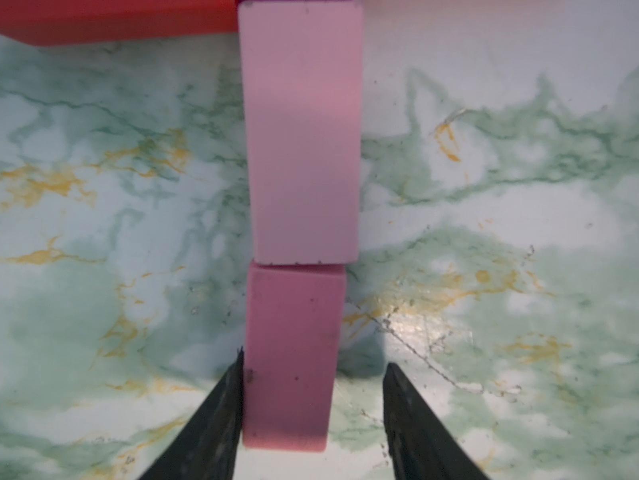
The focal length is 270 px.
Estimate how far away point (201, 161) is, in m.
0.083
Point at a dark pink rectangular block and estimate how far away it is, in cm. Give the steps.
Position in the image: (293, 357)
Edge pixels: (245, 354), (336, 359)
Apparent size = sqrt((336 - 245)^2 + (359 - 354)^2) = 91 px
Actual size: about 2.7 cm
Depth = focal length * actual size / apparent size = 270 * 2.7 / 91 = 8.0 cm
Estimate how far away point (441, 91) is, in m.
0.080
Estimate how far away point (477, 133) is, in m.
0.083
